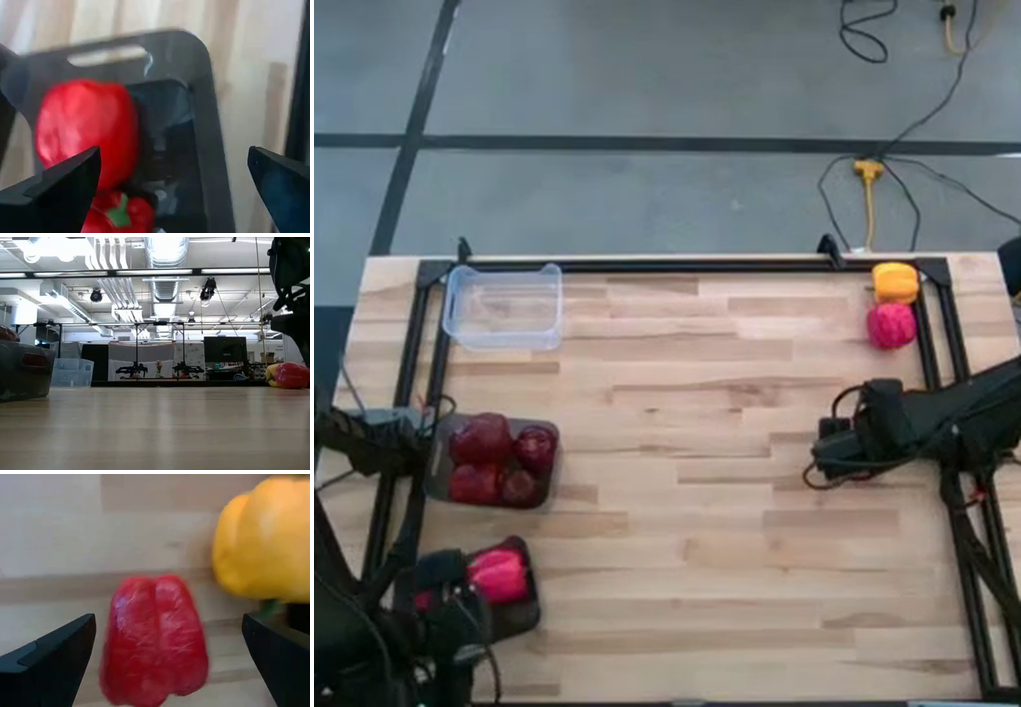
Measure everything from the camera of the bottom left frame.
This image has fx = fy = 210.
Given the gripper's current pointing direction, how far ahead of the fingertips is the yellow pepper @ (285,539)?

1.9 cm

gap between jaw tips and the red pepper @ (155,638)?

1.2 cm

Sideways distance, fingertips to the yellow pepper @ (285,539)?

right 5.9 cm

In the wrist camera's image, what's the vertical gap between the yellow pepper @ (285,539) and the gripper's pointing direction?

up 4.2 cm

